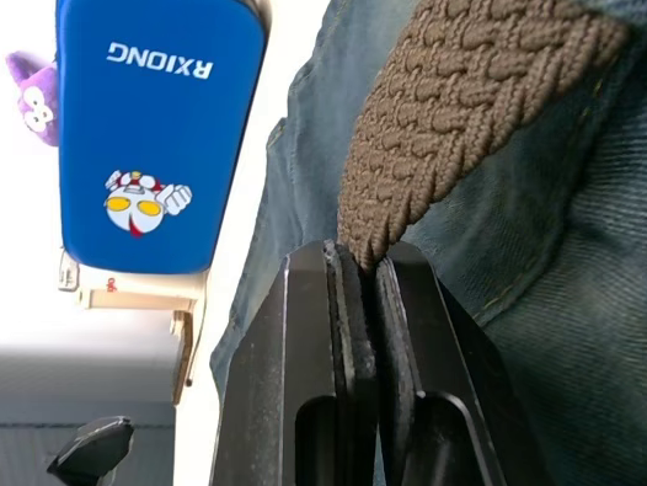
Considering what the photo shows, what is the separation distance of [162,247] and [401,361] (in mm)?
684

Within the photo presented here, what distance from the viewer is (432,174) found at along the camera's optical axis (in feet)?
0.22

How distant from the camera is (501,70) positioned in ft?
0.20

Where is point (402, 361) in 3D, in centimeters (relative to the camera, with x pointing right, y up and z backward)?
(1.0, -1.5, -6.1)

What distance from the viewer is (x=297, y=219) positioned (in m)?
0.32

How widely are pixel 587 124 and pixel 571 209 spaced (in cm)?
1.7

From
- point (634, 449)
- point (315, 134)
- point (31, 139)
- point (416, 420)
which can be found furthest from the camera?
point (31, 139)

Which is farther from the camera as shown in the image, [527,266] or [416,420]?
[527,266]

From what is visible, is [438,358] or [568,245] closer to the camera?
[438,358]

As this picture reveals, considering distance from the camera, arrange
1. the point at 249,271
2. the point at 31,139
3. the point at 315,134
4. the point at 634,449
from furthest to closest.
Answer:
the point at 31,139, the point at 249,271, the point at 315,134, the point at 634,449

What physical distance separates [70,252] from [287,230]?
469mm

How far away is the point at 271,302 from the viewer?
0.231ft

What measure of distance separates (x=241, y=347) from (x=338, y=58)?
277 mm

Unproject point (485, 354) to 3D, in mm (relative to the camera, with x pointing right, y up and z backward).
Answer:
(22, -15, -64)

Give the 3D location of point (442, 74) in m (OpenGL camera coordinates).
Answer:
(0.017, 0.024, -0.068)

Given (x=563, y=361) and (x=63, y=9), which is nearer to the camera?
(x=563, y=361)

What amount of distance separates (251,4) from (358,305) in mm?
530

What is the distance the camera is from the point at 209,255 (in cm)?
72.5

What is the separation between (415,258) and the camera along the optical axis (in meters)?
0.07

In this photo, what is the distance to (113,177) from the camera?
61.1 centimetres

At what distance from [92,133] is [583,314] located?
1.934ft

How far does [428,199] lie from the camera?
0.07m

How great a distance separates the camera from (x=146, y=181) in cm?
62.5
